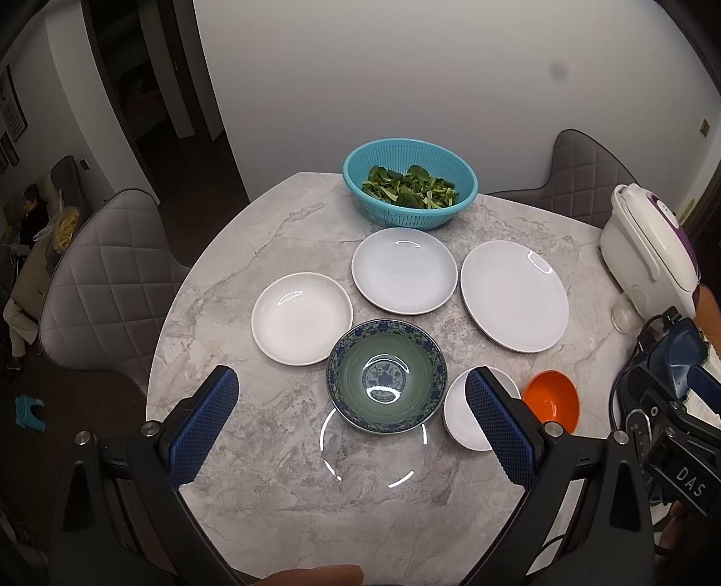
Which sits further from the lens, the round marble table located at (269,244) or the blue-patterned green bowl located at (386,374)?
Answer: The round marble table.
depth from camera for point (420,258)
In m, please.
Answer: Around 0.49 m.
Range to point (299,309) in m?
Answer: Around 0.44 m.
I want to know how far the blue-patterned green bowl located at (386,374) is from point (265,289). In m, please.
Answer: Around 0.24 m.
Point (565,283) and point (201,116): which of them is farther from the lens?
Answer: Point (201,116).
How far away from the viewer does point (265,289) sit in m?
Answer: Around 0.46 m.
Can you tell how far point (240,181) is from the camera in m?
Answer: Around 1.80 m.
